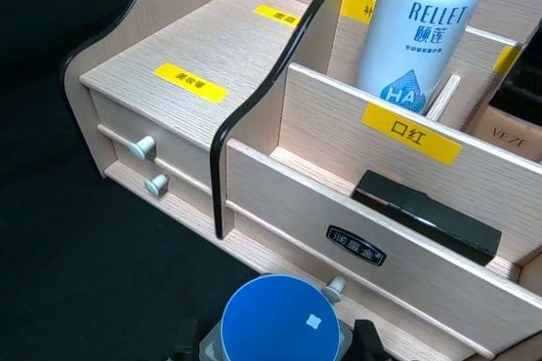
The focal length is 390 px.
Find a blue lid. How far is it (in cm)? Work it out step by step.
Position in the image: (281, 342)
Opposite edges: (222, 333), (339, 333)
Apparent size = 339 - 222 = 117 px
Physical size ~ 5.1 cm
Depth = focal length * physical size / apparent size = 390 * 5.1 / 117 = 17.0 cm
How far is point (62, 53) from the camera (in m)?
0.39
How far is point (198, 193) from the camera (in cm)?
24.9
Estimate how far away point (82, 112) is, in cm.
24.5
